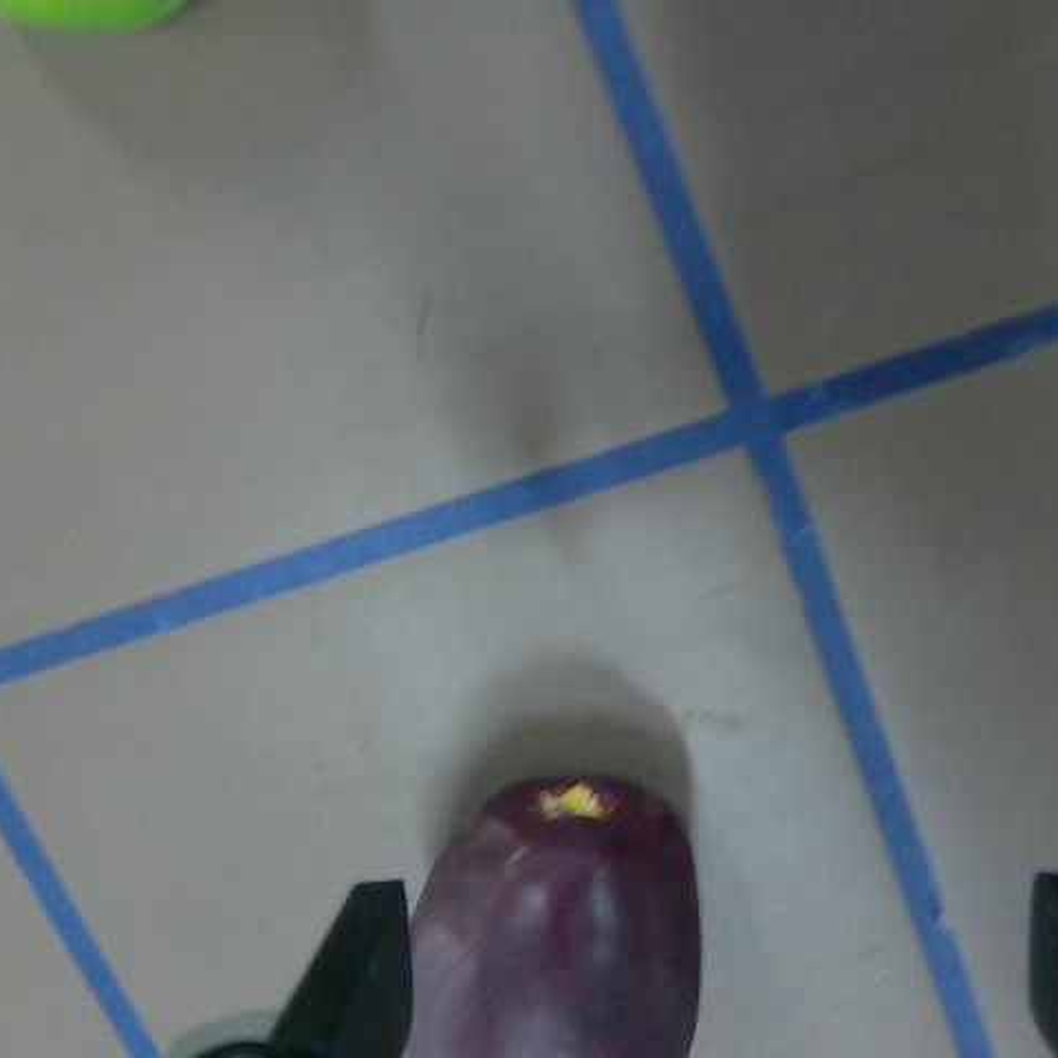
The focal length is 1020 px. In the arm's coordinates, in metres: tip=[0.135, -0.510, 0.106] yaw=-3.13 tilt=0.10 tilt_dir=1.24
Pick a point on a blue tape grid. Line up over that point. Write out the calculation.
Blue tape grid: pixel (757, 419)
Where the gripper would land: (698, 660)
Gap right in the picture: about 0.016 m
Gap up in the picture: about 0.064 m
Picture right, in the arm's axes = (cos(yaw), sin(yaw)) = (cos(-3.13), sin(-3.13)) = (-1.000, -0.012)
Picture up, in the arm's axes = (-sin(yaw), cos(yaw)) = (0.012, -1.000)
Move = gap right * picture right + gap up * picture up = 0.016 * (-1.000, -0.012) + 0.064 * (0.012, -1.000) = (-0.015, -0.064) m
Target = tip + move = (0.135, -0.510) + (-0.015, -0.064) = (0.120, -0.574) m
Length of the move = sqrt((-0.015)^2 + (-0.064)^2) = 0.066 m
Lined up before the move (within 0.02 m)? 0.066 >= 0.02, so no
